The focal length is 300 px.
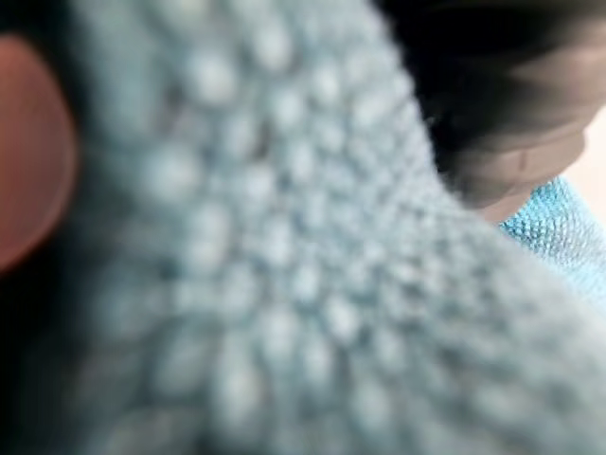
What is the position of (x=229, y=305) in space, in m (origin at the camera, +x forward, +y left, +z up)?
(0.064, 0.017, -0.013)

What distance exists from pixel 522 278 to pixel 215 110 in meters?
0.088

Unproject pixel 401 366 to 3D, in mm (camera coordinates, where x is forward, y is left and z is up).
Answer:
(61, -19, -25)

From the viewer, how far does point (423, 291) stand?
2.92 inches

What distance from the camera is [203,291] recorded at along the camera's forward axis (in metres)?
0.064

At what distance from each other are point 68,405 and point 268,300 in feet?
0.131

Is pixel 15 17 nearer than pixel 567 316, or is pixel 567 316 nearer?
pixel 15 17

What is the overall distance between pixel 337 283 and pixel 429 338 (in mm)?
24

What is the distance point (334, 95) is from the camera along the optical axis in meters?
0.078

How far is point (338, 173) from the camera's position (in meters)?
0.079

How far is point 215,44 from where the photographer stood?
61 mm

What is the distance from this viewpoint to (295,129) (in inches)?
2.87

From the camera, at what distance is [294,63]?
0.071m

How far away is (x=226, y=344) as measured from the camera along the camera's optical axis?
0.197ft

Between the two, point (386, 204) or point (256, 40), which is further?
point (386, 204)

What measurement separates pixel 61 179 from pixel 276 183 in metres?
0.042

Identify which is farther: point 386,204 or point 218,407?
point 386,204

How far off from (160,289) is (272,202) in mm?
31

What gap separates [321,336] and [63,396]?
0.161 ft

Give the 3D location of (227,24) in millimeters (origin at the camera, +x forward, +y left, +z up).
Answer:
(61, 17, 45)

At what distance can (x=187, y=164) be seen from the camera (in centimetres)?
6.3
